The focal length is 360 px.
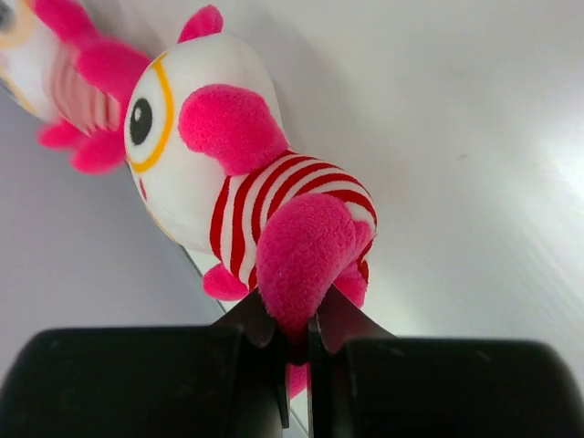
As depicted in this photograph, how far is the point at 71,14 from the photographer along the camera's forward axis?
0.287m

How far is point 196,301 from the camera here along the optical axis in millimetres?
437

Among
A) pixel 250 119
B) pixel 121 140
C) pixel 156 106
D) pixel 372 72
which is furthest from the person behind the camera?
pixel 121 140

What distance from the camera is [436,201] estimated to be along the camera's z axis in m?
0.223

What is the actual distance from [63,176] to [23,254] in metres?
0.108

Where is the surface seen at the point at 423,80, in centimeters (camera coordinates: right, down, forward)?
(7.5, -8.2, 20.8)

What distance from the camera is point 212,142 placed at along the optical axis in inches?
5.10

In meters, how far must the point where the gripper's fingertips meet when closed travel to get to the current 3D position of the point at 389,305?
0.139

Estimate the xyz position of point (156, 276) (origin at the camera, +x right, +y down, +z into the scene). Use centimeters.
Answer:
(-16.7, 6.8, 42.3)

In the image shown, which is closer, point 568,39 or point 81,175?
point 568,39

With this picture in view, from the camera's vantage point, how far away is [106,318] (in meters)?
0.365

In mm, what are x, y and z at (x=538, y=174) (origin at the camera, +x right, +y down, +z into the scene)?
(130, -24, 190)

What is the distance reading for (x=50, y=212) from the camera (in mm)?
385

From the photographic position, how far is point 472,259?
222 millimetres

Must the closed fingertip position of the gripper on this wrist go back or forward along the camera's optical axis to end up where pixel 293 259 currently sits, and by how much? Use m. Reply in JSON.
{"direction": "back", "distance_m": 0.063}

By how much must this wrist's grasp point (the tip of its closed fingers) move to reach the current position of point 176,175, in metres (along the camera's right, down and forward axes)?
(-0.055, -0.039, 0.010)

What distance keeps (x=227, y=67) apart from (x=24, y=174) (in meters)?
0.356

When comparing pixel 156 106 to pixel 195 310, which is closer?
pixel 156 106

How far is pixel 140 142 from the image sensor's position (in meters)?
0.172

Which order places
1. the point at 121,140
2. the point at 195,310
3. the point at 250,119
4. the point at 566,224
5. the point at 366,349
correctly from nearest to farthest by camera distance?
the point at 366,349 < the point at 250,119 < the point at 566,224 < the point at 121,140 < the point at 195,310

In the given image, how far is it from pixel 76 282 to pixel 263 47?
298 mm

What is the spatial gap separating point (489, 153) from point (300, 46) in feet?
0.462

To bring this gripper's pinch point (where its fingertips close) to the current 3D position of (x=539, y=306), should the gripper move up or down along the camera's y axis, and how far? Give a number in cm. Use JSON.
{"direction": "down", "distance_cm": 3.2}

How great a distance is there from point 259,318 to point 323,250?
22 mm

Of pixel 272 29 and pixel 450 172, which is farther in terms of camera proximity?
pixel 272 29

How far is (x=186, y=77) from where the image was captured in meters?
0.157
